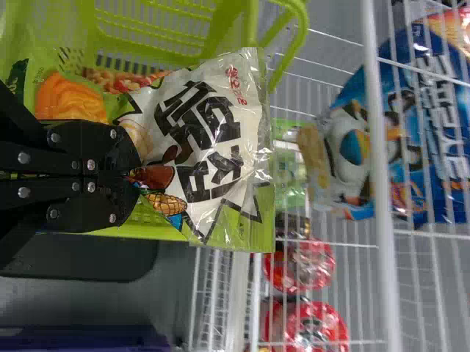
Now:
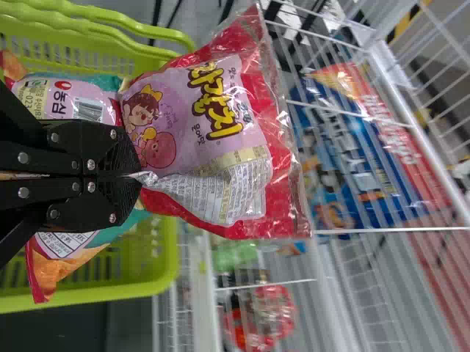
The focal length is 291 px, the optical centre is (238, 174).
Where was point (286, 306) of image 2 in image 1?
[326, 263]
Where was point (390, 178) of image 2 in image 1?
out of view
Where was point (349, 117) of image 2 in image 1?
[463, 87]
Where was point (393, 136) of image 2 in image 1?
out of view
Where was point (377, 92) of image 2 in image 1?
out of view
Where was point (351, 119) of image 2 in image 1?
[465, 90]
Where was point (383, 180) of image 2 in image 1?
out of view
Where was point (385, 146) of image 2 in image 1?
out of view
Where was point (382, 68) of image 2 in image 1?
out of view
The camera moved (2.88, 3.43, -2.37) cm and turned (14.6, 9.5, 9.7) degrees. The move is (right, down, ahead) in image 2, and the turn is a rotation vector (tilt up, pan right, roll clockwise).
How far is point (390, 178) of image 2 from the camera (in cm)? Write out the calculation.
Same point in image 1: out of view, so can't triangulate
Estimated depth ≈ 39.9 cm
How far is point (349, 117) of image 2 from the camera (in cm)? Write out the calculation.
Same point in image 1: (463, 87)
Lens distortion: small
With the camera's turn undone = (463, 87) rotated by (-14.6, -9.5, -9.7) degrees = (376, 141)
Disparity in x = 376 − 349 = 27 px
Pixels from centre = 376 − 238 = 138 px
Depth = (focal length × move right − pixels from centre × move ahead) ÷ disparity = (291 × 2.88 − 138 × (-2.37)) ÷ 27 = (838.08 − (-327.06)) ÷ 27 = 1165.14 ÷ 27 = 43.2 cm
